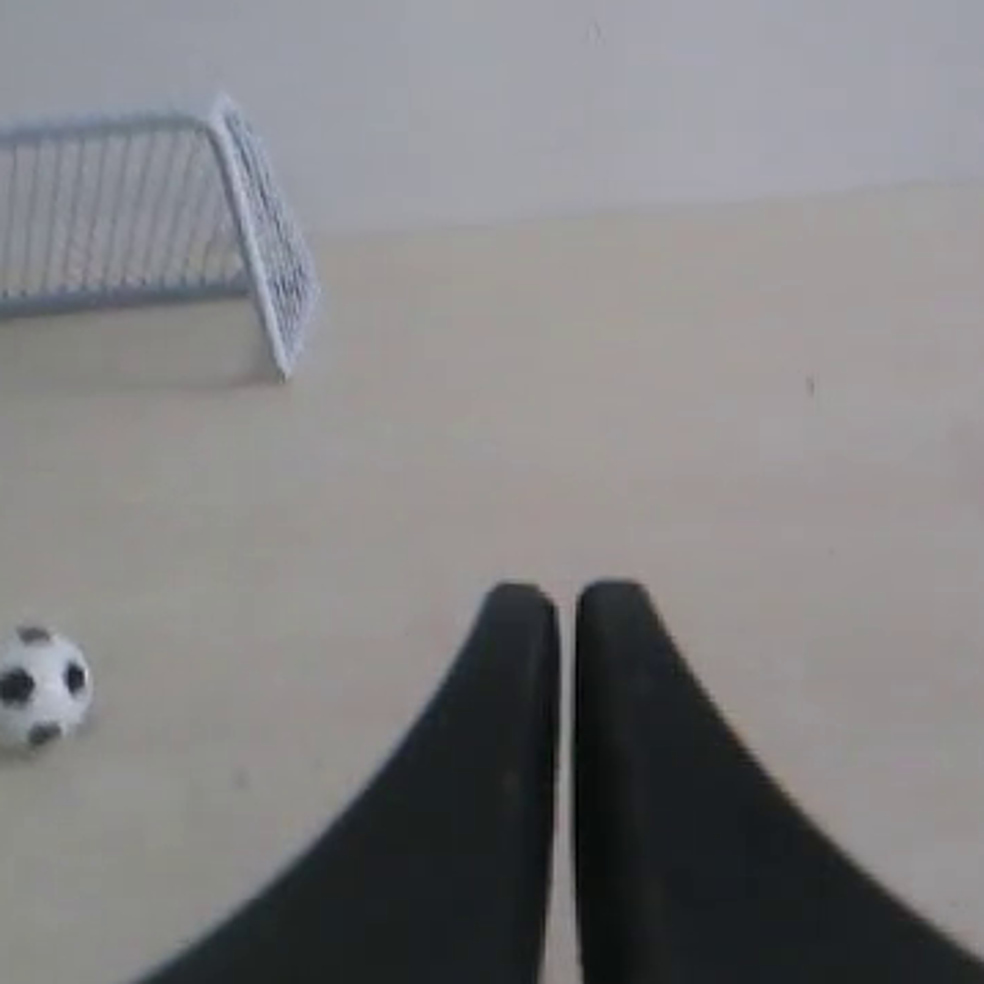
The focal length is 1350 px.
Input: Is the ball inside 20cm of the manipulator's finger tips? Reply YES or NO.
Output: NO
